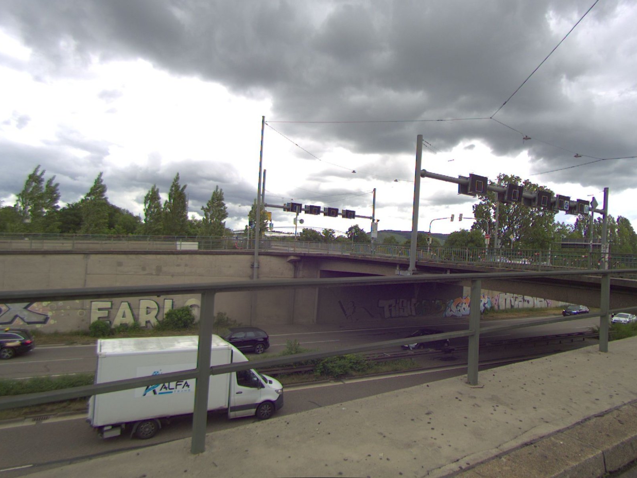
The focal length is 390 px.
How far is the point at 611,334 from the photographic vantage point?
37035 mm

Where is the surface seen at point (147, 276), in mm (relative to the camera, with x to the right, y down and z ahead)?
(-13515, 2847, 31137)

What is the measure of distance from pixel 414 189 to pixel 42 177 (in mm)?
34457

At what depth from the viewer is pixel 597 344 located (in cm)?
3302

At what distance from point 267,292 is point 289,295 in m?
2.26

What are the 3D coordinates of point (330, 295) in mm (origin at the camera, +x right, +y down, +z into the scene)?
(1189, 5461, 39151)

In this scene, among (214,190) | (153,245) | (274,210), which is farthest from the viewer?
(274,210)

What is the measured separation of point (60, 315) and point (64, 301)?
95cm

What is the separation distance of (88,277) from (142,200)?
13.7 m

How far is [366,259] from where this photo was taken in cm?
3187

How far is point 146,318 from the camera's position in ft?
102

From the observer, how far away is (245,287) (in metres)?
35.1

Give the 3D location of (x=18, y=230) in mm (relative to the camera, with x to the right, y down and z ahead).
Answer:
(-25825, -720, 34084)

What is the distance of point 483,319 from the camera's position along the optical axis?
45160 millimetres

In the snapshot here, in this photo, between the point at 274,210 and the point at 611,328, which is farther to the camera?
the point at 274,210

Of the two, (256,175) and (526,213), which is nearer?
(256,175)

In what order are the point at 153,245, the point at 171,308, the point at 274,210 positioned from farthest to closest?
the point at 274,210 → the point at 153,245 → the point at 171,308

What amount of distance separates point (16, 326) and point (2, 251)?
4.91 metres

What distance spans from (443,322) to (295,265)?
17423mm

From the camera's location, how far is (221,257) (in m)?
34.1

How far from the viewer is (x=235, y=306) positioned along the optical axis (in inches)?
1364

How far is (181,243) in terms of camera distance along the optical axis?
38.7 m

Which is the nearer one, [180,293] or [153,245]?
[180,293]
